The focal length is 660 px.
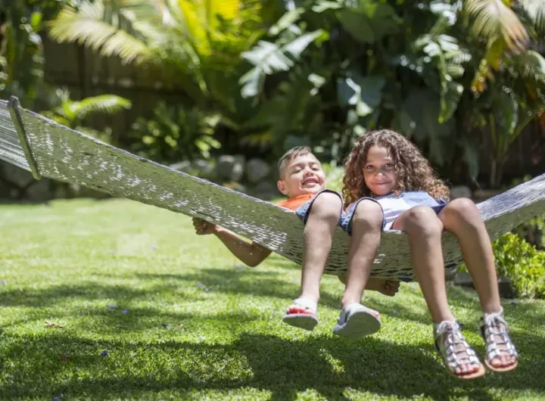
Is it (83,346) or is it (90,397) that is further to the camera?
(83,346)

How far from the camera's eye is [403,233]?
80.0 inches

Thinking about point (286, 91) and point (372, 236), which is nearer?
point (372, 236)

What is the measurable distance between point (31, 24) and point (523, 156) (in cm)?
664

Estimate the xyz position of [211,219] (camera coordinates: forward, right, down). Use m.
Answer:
(2.27, -0.21, 0.07)

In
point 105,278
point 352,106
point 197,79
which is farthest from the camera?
point 197,79

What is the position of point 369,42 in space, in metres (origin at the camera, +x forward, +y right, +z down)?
(7.78, 1.14, -1.85)

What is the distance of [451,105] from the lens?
6965mm

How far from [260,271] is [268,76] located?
234 inches

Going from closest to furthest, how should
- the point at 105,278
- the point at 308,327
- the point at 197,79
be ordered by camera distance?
the point at 308,327 → the point at 105,278 → the point at 197,79

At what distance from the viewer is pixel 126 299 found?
3367mm

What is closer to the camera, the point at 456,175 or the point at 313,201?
the point at 313,201

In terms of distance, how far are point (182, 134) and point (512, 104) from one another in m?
4.54

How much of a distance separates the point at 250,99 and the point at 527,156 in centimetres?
396

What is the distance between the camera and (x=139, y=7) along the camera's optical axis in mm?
9352

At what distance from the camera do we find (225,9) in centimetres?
916

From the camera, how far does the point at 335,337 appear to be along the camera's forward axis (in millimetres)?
2688

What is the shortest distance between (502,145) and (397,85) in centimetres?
138

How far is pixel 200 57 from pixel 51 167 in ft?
24.5

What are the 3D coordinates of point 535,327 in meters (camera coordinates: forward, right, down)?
(2.96, 1.17, 0.57)

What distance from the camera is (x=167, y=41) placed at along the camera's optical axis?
30.7 feet

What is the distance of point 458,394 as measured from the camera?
6.59ft

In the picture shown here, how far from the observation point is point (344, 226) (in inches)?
83.4
